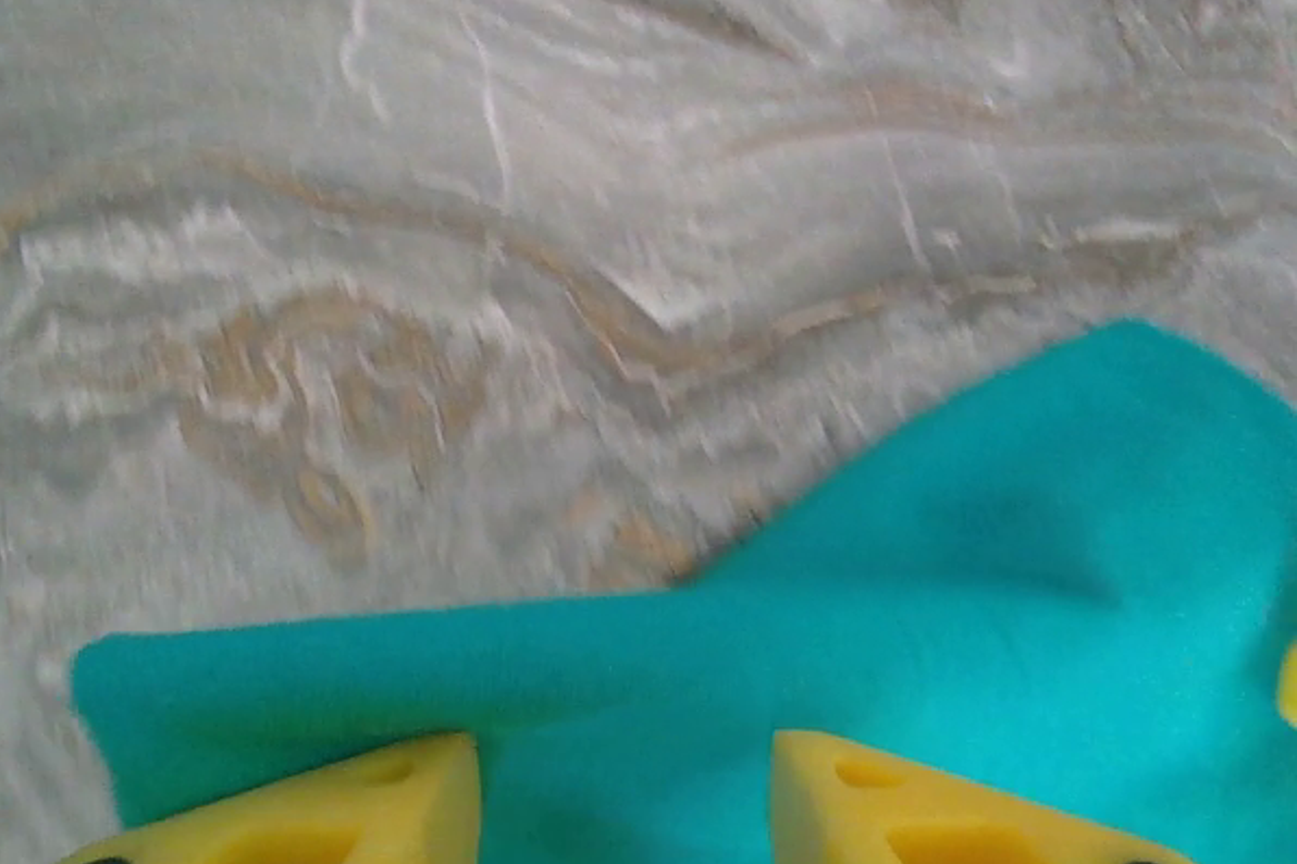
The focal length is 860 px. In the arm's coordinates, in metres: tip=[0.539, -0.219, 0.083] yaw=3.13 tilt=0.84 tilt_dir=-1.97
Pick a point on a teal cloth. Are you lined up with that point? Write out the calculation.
Teal cloth: pixel (993, 545)
Spot straight below the gripper: (569, 773)
Gap right in the picture ≈ 0.091 m
Gap up in the picture ≈ 0.040 m
Picture right, in the arm's axes = (cos(yaw), sin(yaw)) = (cos(3.13), sin(3.13)) = (-1.000, 0.012)
Picture up, in the arm's axes = (-sin(yaw), cos(yaw)) = (-0.012, -1.000)
Move = gap right * picture right + gap up * picture up = 0.091 * (-1.000, 0.012) + 0.040 * (-0.012, -1.000) = (-0.091, -0.039) m
Goal = tip + move = (0.539, -0.219) + (-0.091, -0.039) = (0.448, -0.258) m
Length of the move = sqrt((-0.091)^2 + (-0.039)^2) = 0.099 m
Lined up (within 0.02 m)? 0.099 >= 0.02, so no
